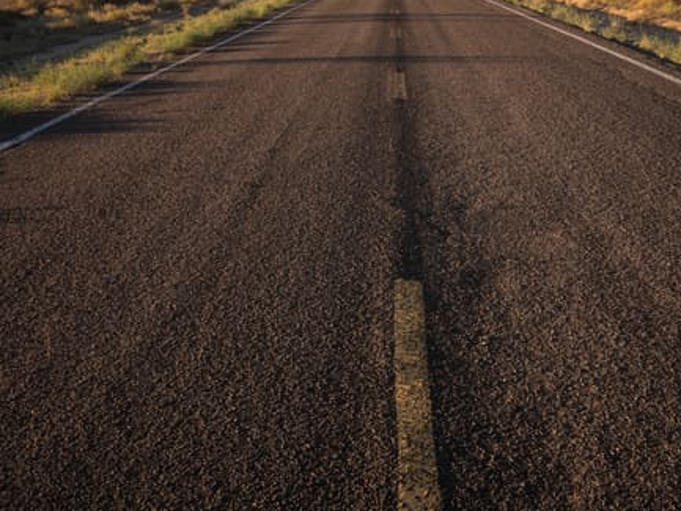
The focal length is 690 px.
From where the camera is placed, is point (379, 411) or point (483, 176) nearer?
point (379, 411)

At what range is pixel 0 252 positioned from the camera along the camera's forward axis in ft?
15.3

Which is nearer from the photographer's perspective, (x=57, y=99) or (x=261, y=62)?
(x=57, y=99)

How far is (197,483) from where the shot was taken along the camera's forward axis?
8.17 ft

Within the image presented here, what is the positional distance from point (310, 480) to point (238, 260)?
2.02 meters

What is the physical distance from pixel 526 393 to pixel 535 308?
758mm

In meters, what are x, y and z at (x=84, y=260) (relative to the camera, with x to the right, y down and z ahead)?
(-1.52, 0.01, 4.43)

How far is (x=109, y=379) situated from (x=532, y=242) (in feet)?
8.23

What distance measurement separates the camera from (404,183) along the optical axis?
5.51 metres

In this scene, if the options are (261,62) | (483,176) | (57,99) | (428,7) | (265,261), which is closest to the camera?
(265,261)

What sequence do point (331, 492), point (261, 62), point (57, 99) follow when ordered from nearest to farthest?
point (331, 492), point (57, 99), point (261, 62)

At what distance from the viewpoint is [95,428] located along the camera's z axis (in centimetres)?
285

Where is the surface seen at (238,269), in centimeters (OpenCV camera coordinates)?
(-57, 7, 413)

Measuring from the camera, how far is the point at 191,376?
3117 mm

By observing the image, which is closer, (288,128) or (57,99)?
(288,128)

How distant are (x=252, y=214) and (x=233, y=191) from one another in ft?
1.98

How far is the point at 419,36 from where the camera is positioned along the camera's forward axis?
1547 centimetres

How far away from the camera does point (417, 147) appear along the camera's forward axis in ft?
21.5

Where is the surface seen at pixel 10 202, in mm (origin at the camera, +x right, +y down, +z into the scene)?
(-2456, -425, 5596)

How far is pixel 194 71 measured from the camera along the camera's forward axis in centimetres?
1148

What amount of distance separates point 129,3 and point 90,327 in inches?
1171

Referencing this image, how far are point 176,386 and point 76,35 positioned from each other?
21628 mm

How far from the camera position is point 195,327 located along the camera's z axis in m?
3.52
